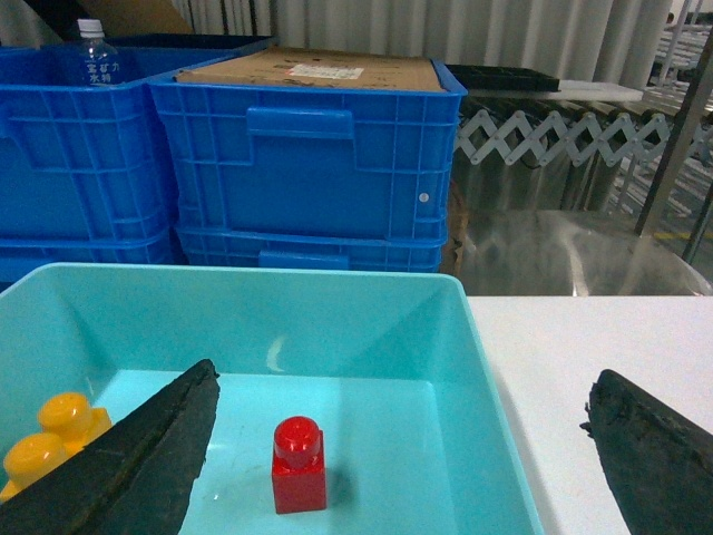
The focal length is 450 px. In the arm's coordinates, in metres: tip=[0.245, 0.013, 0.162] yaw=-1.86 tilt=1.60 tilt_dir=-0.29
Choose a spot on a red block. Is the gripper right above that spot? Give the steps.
Red block: pixel (298, 451)
Where the gripper would land: below the picture
Error right in the picture ≈ -0.046 m
Error up in the picture ≈ 0.095 m
Picture right, in the arm's axes = (cos(yaw), sin(yaw)) = (cos(-1.86), sin(-1.86)) = (-0.285, -0.958)
Picture up, in the arm's axes = (-sin(yaw), cos(yaw)) = (0.958, -0.285)
Move = error right * picture right + error up * picture up = -0.046 * (-0.285, -0.958) + 0.095 * (0.958, -0.285) = (0.104, 0.017) m
Target = tip + move = (0.245, 0.013) + (0.104, 0.017) = (0.349, 0.030) m
Distance to move = sqrt(0.104^2 + 0.017^2) = 0.105 m
Lined up (within 0.02 m)? 0.105 >= 0.02, so no
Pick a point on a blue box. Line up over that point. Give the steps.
Blue box: pixel (374, 356)
Where the gripper would land: below the picture
Error right in the picture ≈ -0.001 m
Error up in the picture ≈ 0.214 m
Picture right, in the arm's axes = (cos(yaw), sin(yaw)) = (cos(-1.86), sin(-1.86)) = (-0.285, -0.958)
Picture up, in the arm's axes = (-sin(yaw), cos(yaw)) = (0.958, -0.285)
Move = error right * picture right + error up * picture up = -0.001 * (-0.285, -0.958) + 0.214 * (0.958, -0.285) = (0.205, -0.060) m
Target = tip + move = (0.245, 0.013) + (0.205, -0.060) = (0.450, -0.047) m
Distance to move = sqrt(0.205^2 + (-0.060)^2) = 0.214 m
Lined up to begin with (within 0.02 m)? 0.214 >= 0.02, so no
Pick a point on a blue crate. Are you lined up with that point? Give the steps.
Blue crate: pixel (283, 161)
Where the gripper would land: below the picture
Error right in the picture ≈ -0.098 m
Error up in the picture ≈ 0.389 m
Picture right, in the arm's axes = (cos(yaw), sin(yaw)) = (cos(-1.86), sin(-1.86)) = (-0.285, -0.958)
Picture up, in the arm's axes = (-sin(yaw), cos(yaw)) = (0.958, -0.285)
Move = error right * picture right + error up * picture up = -0.098 * (-0.285, -0.958) + 0.389 * (0.958, -0.285) = (0.401, -0.017) m
Target = tip + move = (0.245, 0.013) + (0.401, -0.017) = (0.646, -0.004) m
Distance to move = sqrt(0.401^2 + (-0.017)^2) = 0.401 m
Lined up (within 0.02 m)? 0.401 >= 0.02, so no
